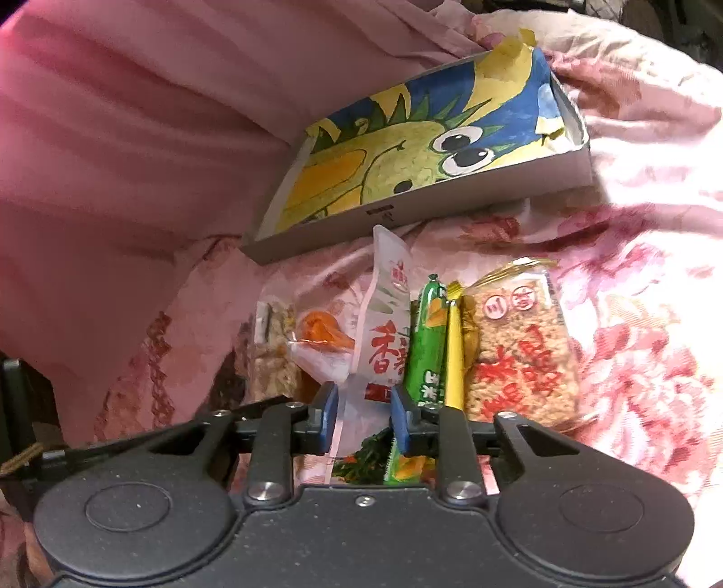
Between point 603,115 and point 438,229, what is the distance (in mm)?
210

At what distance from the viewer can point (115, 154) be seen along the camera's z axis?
347mm

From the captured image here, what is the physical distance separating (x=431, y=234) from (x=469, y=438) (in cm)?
20.0

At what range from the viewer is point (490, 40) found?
0.312 metres

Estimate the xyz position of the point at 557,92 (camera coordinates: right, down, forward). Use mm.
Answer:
(174, -198, 220)

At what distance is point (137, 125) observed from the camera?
0.350 m

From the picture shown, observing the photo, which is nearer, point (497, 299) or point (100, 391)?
point (497, 299)

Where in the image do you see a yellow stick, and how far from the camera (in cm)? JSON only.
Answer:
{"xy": [454, 357], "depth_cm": 16.6}

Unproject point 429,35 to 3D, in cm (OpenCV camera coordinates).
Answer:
(9.1, -39.3, 35.4)

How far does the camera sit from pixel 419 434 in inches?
3.64

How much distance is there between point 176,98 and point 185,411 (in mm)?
432

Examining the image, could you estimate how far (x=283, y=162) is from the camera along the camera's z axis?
1.589 feet

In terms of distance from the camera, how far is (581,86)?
0.751 ft

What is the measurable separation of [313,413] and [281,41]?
1.704ft

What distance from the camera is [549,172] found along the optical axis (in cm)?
19.1

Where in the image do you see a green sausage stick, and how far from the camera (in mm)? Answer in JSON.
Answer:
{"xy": [427, 344], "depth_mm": 165}

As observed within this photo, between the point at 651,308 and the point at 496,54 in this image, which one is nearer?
the point at 651,308

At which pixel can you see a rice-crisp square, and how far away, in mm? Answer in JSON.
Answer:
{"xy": [523, 357], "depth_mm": 175}

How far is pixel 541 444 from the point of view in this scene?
7.6 cm

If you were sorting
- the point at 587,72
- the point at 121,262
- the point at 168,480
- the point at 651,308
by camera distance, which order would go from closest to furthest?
the point at 168,480 → the point at 651,308 → the point at 587,72 → the point at 121,262
